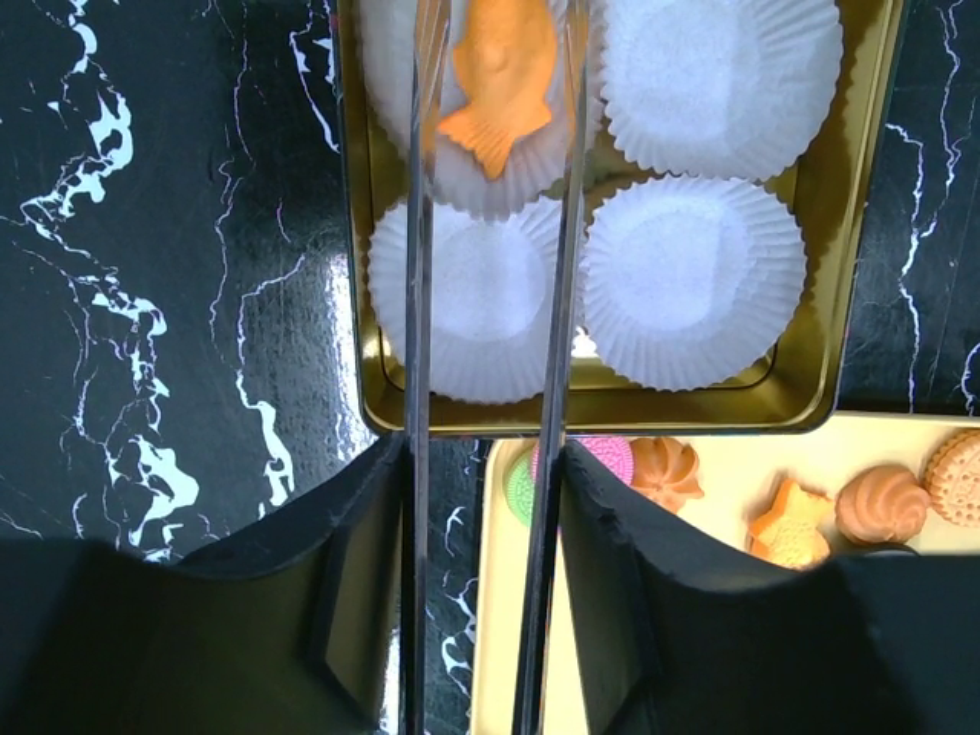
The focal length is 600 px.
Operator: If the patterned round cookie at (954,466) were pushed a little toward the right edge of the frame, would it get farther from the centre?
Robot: yes
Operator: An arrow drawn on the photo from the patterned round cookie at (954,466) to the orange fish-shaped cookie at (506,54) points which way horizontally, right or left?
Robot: left
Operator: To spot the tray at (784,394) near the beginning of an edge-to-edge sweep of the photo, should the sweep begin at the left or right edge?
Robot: right
